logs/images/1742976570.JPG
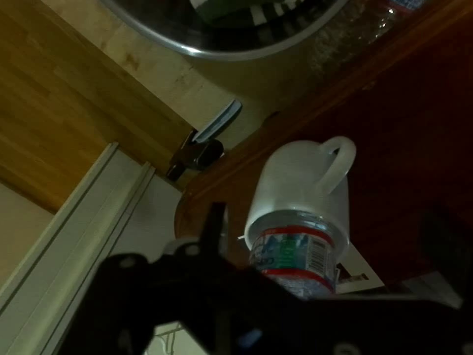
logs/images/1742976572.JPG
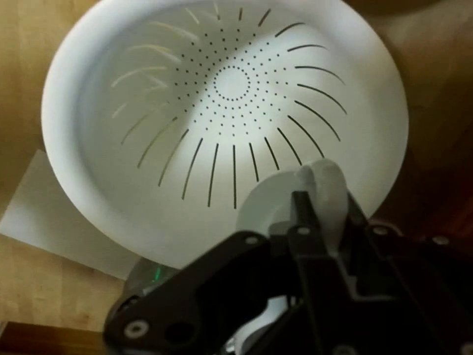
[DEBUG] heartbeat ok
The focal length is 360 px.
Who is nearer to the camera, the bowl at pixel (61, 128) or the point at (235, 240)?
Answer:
The point at (235, 240)
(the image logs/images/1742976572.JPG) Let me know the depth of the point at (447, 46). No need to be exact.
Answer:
0.38 metres
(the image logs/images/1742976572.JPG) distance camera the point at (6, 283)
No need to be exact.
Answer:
0.62 metres
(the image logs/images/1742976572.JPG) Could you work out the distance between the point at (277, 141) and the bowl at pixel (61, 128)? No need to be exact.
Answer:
0.23 metres
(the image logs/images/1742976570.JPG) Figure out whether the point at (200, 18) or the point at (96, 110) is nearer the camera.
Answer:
The point at (200, 18)
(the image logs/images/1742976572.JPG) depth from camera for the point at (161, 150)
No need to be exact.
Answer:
0.40 metres
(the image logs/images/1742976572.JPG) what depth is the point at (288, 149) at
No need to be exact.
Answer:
0.42 metres
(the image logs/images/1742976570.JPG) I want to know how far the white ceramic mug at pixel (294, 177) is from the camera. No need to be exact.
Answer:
0.28 metres
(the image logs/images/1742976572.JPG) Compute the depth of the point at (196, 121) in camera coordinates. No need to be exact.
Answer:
0.42 metres
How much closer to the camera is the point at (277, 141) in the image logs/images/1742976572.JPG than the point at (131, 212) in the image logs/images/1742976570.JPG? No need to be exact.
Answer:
1.41 metres
